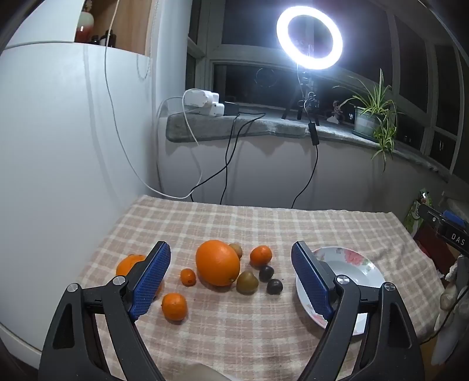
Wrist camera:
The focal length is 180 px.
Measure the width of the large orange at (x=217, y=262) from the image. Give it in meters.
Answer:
The large orange at (x=217, y=262): about 0.066 m.
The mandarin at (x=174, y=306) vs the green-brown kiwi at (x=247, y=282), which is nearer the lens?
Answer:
Going with the mandarin.
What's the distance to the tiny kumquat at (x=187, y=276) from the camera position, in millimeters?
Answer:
The tiny kumquat at (x=187, y=276) sits about 250 mm away.
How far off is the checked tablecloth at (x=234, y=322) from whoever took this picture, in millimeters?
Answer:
203 mm, roughly.
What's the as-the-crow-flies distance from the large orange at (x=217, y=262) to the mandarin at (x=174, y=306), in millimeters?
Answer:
Somewhere around 88 mm.
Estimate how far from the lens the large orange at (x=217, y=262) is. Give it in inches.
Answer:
9.5 in.
